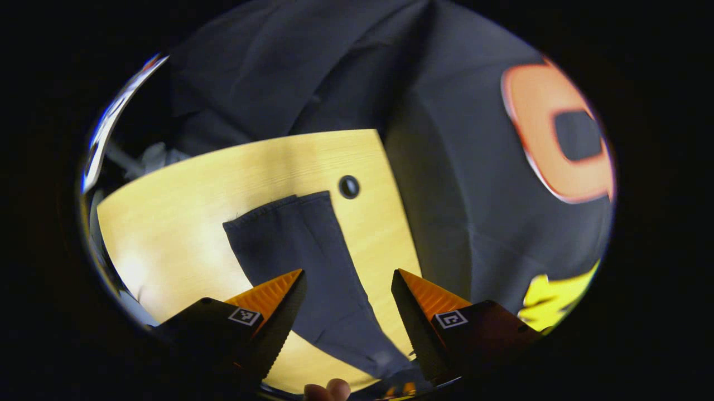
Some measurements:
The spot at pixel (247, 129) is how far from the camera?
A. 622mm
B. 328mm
A. 622mm
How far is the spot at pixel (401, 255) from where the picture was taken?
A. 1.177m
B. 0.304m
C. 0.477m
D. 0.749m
C. 0.477m
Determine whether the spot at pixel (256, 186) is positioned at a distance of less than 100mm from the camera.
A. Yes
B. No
B. No
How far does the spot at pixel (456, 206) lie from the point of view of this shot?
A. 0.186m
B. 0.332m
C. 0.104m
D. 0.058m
B. 0.332m
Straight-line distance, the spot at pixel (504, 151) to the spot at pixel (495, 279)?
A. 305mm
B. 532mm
A. 305mm
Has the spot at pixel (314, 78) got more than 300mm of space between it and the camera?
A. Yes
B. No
A. Yes
